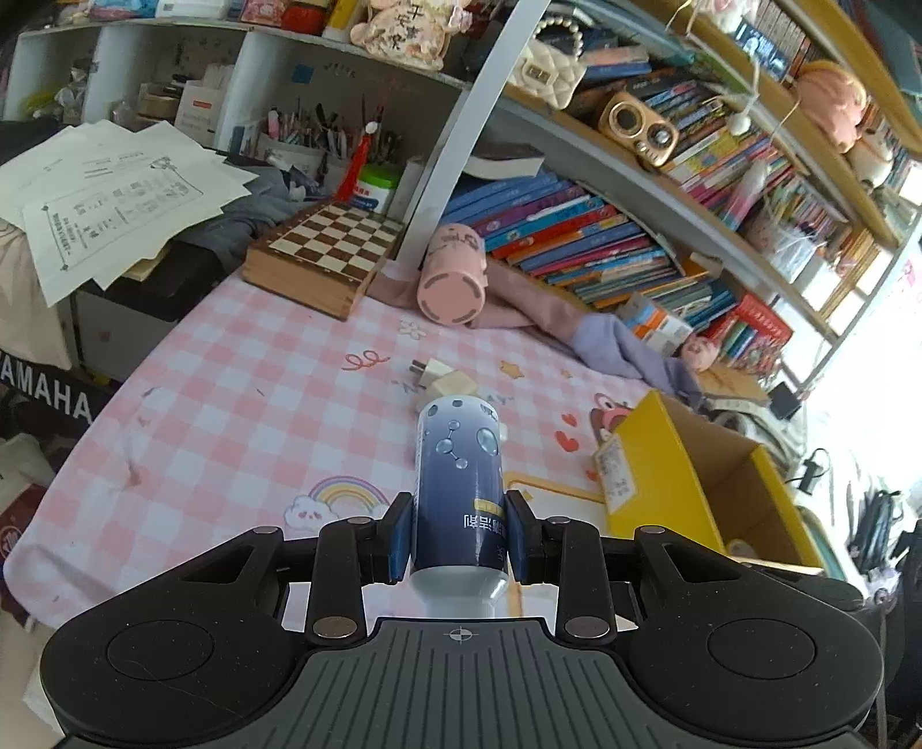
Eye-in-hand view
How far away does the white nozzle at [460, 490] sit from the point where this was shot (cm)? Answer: 13.1 centimetres
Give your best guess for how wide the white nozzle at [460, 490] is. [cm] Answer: 2.9 centimetres
